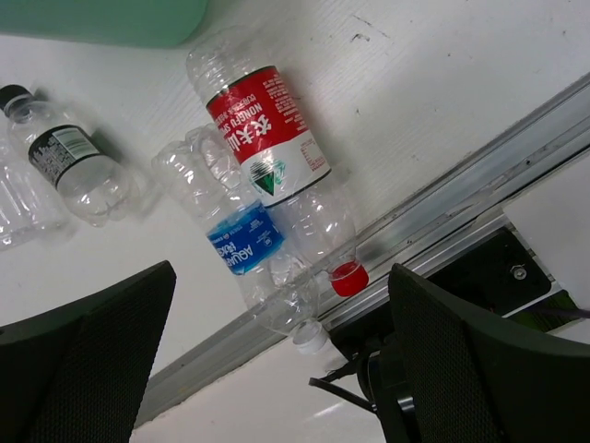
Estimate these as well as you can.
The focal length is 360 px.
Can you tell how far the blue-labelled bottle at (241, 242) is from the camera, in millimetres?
300 mm

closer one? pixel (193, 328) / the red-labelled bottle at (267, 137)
the red-labelled bottle at (267, 137)

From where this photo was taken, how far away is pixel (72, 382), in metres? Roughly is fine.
0.08 m

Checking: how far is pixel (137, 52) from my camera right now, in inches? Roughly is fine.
13 in

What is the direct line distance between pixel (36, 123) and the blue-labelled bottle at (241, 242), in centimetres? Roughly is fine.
22 cm

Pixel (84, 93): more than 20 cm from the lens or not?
yep

